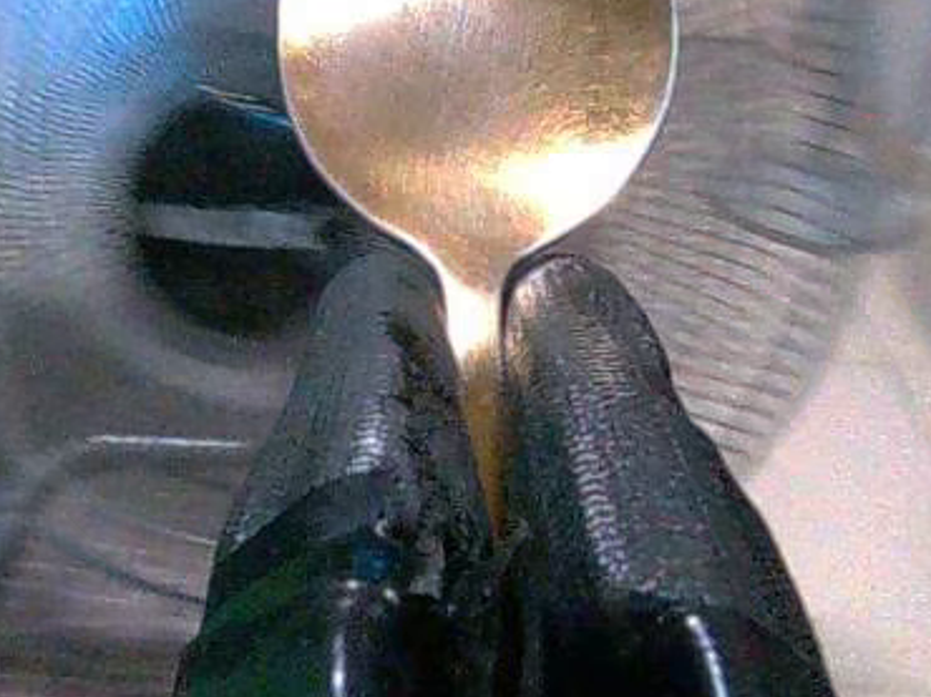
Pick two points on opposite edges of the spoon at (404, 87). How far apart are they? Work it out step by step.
Real size ≈ 4.1 cm
Edges: (281, 39), (627, 176)
Size in the image = √((627 − 281)² + (176 − 39)²) = 372 px
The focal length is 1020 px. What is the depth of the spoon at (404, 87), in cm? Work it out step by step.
Depth = focal length × real size ÷ size in the image = 1020 × 4.1 ÷ 372 = 11.2 cm
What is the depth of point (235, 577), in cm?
6.1
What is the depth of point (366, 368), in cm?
7.3
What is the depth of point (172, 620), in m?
0.558
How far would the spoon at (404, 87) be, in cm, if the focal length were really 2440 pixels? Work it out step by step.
Depth = focal length × real size ÷ size in the image = 2440 × 4.1 ÷ 372 = 26.9 cm
